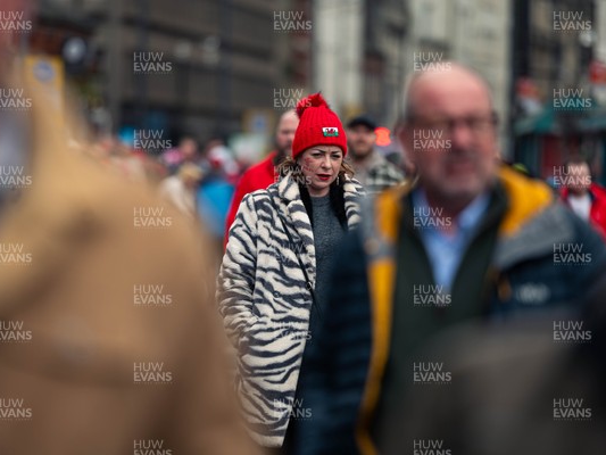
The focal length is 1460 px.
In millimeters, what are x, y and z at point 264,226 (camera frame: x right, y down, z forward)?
(-152, -2, 5734)

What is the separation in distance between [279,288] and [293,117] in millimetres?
1805

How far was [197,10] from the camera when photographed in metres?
74.3

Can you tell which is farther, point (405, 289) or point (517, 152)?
point (517, 152)

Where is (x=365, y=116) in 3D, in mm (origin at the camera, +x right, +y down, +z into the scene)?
(423, -750, 9883)

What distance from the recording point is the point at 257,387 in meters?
5.59

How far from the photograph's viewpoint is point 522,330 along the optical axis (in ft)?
4.87

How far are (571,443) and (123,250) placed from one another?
1.69ft

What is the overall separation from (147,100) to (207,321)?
64907 millimetres

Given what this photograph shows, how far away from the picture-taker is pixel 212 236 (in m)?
11.0

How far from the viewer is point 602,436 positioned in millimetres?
1383

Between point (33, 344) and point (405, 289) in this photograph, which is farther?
point (405, 289)

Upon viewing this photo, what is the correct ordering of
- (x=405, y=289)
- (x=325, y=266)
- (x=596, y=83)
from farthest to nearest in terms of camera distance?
(x=596, y=83), (x=325, y=266), (x=405, y=289)

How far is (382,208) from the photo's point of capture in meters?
3.62

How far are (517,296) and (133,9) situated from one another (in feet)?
213

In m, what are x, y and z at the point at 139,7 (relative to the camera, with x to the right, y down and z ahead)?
(-7.57, -10.17, 67.49)

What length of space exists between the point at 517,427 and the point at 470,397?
0.05 meters

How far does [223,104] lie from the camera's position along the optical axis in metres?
76.1

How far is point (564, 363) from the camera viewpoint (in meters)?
1.41

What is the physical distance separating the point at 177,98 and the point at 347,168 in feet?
212

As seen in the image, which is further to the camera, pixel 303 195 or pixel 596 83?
pixel 596 83

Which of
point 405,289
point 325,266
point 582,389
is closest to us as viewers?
point 582,389

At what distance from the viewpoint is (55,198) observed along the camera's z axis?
1.52 meters
